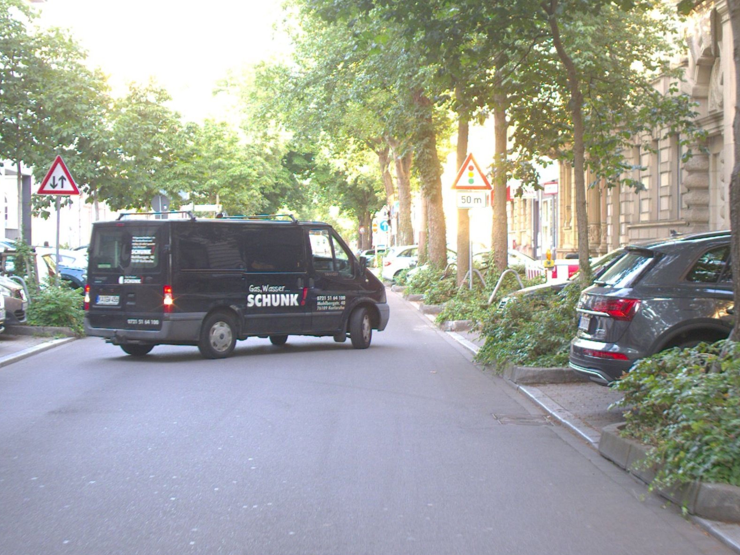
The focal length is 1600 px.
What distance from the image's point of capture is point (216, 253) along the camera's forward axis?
22120 mm

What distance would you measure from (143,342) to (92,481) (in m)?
11.5

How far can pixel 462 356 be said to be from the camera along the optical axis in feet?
76.1

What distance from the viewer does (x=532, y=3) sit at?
20.2 metres

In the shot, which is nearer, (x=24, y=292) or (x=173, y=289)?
(x=173, y=289)

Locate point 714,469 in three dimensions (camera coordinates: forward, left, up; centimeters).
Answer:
(955, -204, -113)

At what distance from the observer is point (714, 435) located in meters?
9.59

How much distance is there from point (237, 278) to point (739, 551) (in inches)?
572

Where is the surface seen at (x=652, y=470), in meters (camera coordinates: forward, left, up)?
(10.46, -1.84, -1.25)

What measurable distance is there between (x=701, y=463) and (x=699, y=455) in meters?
0.30

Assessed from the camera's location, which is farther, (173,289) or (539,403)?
(173,289)

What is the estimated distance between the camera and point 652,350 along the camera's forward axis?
13459mm

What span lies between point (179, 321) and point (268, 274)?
165cm

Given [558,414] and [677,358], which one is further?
[558,414]

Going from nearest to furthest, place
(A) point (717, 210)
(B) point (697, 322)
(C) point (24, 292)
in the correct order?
(B) point (697, 322), (C) point (24, 292), (A) point (717, 210)

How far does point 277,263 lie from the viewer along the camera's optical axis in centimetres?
2289

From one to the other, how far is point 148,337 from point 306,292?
105 inches

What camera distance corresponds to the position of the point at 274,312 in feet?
75.0

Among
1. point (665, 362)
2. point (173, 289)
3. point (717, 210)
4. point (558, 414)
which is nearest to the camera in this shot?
point (665, 362)

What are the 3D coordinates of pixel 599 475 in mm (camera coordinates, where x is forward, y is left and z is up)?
(11331, -1618, -1385)

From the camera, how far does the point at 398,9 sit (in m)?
20.6

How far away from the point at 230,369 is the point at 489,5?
5870mm

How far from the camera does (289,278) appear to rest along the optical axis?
2295 centimetres
